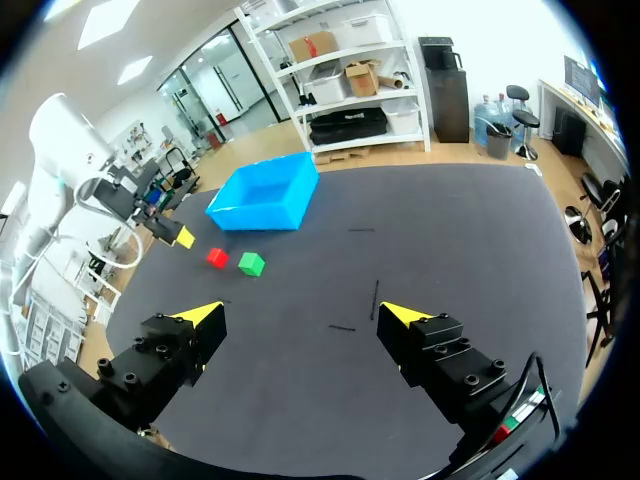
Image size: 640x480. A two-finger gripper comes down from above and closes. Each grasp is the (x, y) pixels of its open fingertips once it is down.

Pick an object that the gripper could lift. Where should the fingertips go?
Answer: [[247, 285], [261, 249]]

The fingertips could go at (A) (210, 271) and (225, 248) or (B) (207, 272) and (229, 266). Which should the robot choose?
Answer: A

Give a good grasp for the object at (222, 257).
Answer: [[211, 270], [228, 250]]

